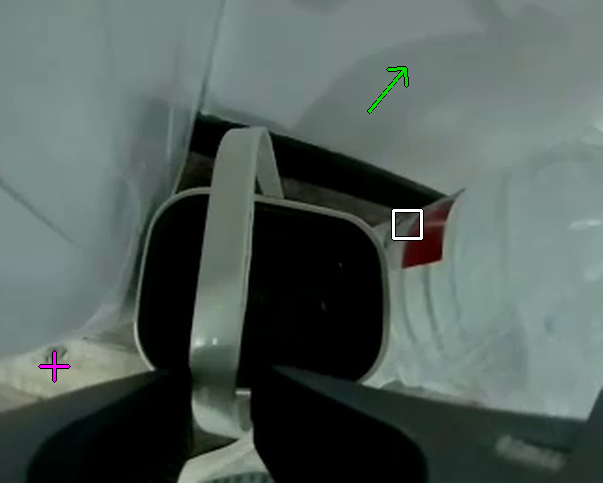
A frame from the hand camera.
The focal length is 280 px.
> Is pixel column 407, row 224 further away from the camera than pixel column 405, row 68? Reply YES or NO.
YES
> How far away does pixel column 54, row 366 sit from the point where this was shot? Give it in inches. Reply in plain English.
10.9 in or so.
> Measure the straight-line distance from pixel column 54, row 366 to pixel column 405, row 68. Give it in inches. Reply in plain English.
Best guess: 23.0 in.
